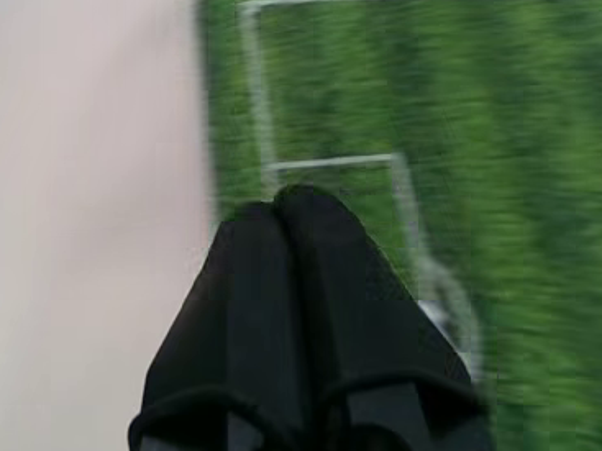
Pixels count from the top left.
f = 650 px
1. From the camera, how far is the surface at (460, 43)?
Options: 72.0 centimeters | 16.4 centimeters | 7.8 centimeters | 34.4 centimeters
16.4 centimeters
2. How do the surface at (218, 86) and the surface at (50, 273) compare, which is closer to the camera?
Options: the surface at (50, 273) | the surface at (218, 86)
the surface at (50, 273)
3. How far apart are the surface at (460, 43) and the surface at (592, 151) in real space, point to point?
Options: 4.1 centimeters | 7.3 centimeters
4.1 centimeters
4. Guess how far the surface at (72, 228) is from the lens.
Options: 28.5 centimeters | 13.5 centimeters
13.5 centimeters
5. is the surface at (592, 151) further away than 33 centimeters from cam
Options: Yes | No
No
